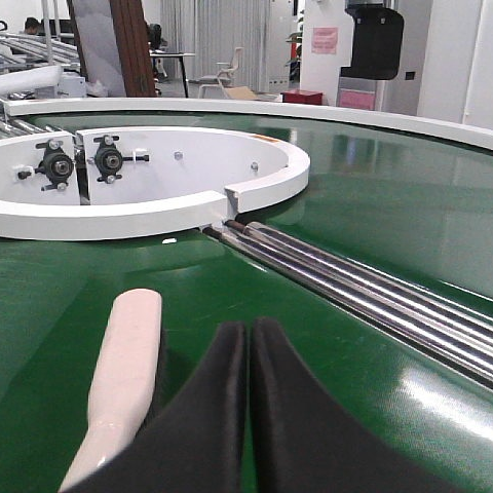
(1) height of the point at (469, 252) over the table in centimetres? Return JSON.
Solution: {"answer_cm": 0.0}
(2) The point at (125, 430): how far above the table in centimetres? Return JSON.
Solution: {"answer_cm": 6.1}
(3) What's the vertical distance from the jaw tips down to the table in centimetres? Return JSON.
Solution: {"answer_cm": 18.0}
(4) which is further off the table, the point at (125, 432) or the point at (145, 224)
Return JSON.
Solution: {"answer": "point at (125, 432)"}
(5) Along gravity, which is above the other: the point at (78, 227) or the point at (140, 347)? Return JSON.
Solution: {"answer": "point at (140, 347)"}
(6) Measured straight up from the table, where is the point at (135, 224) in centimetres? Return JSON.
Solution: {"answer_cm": 2.4}
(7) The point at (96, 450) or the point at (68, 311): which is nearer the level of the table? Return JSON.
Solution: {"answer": "point at (68, 311)"}
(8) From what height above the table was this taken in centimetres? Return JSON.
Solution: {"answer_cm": 25.2}
